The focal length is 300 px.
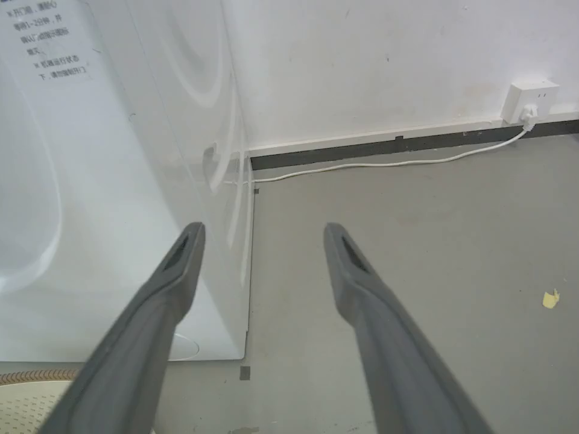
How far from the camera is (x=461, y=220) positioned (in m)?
0.653

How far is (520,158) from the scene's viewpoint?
778 millimetres

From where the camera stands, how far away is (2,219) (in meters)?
0.251

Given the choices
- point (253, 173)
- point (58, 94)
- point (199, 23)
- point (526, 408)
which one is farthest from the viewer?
point (253, 173)

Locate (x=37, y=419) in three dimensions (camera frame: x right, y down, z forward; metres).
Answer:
(-0.360, 0.293, 0.371)

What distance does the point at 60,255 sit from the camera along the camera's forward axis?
0.258 m

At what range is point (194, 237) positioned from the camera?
95 millimetres

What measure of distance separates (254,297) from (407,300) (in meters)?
0.271

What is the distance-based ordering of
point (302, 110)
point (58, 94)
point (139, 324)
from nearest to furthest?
1. point (139, 324)
2. point (58, 94)
3. point (302, 110)

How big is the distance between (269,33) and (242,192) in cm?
34.6

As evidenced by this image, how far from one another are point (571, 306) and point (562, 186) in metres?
0.322

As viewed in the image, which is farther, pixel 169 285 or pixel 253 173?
pixel 253 173

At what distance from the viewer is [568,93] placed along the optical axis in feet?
2.514

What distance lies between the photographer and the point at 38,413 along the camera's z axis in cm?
36.5

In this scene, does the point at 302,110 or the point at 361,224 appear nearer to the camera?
the point at 361,224

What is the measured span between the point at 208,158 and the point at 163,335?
0.303 metres

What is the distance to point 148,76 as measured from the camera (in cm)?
19.8

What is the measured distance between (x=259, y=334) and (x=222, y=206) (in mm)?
245

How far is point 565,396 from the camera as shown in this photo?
41.5cm

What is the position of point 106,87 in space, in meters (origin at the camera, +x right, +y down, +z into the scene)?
(-0.108, -0.077, 0.160)

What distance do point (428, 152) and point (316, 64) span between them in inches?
15.00

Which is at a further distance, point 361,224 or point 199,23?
point 361,224

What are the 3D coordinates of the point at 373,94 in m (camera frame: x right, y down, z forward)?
(0.196, -0.295, 0.720)
